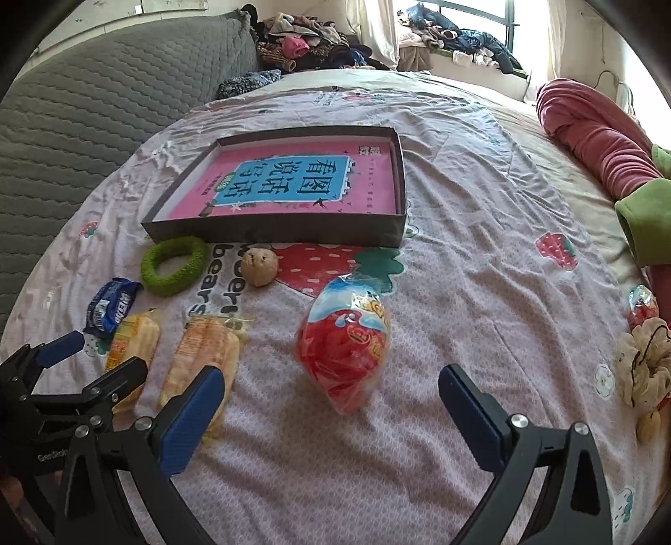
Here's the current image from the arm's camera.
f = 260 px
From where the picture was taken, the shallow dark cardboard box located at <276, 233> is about 23.7 centimeters away.
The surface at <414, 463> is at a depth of 11.8 centimeters.
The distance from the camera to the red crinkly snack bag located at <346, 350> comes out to 11.5 centimeters.
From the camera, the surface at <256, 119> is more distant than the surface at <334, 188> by 18.2 centimeters.
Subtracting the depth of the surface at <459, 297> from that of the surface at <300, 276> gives 3.1 centimeters.
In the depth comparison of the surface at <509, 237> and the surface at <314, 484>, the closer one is the surface at <314, 484>.
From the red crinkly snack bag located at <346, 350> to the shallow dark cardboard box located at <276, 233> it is 16.0 centimeters.
